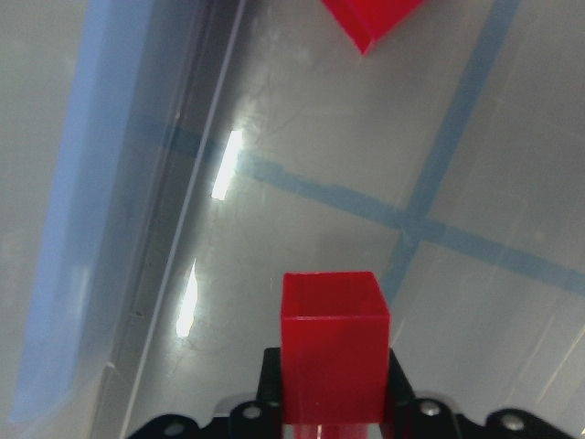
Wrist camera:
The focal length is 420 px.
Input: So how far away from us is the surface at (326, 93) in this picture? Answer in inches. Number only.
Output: 7.9
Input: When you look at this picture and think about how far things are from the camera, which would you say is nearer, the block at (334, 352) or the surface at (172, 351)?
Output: block at (334, 352)
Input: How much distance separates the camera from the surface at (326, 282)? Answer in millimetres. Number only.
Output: 155
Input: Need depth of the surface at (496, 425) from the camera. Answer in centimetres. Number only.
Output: 10.2
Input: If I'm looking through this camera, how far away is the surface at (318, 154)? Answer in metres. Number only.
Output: 0.208
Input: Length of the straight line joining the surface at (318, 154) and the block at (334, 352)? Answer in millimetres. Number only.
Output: 104
